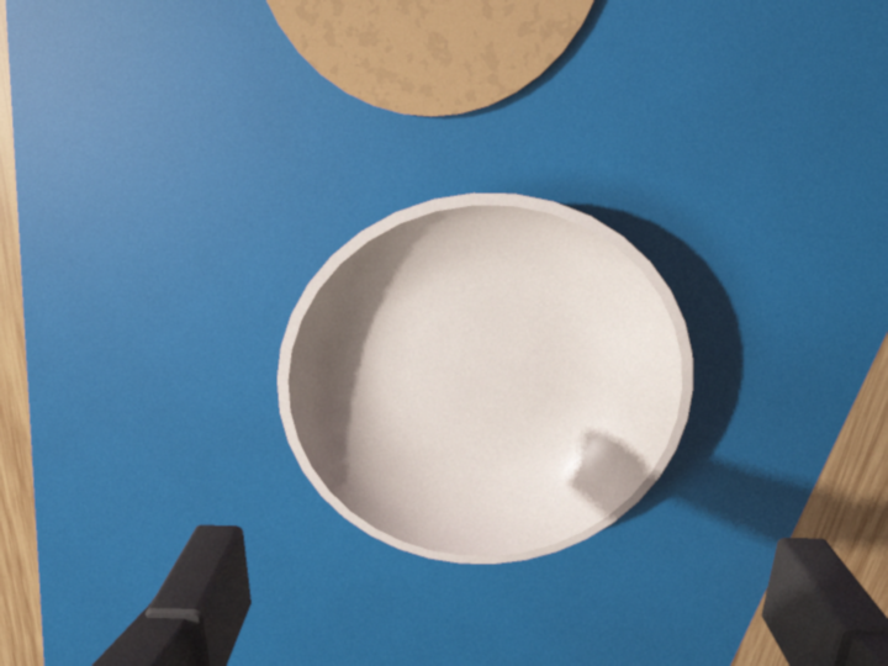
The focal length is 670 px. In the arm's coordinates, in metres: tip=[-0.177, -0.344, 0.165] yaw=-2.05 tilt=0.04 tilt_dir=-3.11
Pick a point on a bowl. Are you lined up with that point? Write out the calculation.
Bowl: pixel (485, 378)
Spot straight below the gripper: (482, 360)
Gap right in the image ≈ 0.001 m
Gap up in the image ≈ -0.006 m
Image right, in the arm's axes = (cos(yaw), sin(yaw)) = (cos(-2.05), sin(-2.05)) = (-0.461, -0.887)
Image up, in the arm's axes = (-sin(yaw), cos(yaw)) = (0.887, -0.461)
Move = gap right × image right + gap up × image up = 0.001 × (-0.461, -0.887) + (-0.006) × (0.887, -0.461) = (-0.006, 0.002) m
Target = tip + move = (-0.177, -0.344) + (-0.006, 0.002) = (-0.183, -0.342) m
Distance to move = √((-0.006)² + 0.002²) = 0.006 m
Lined up (within 0.02 m)? 0.006 < 0.02, so yes
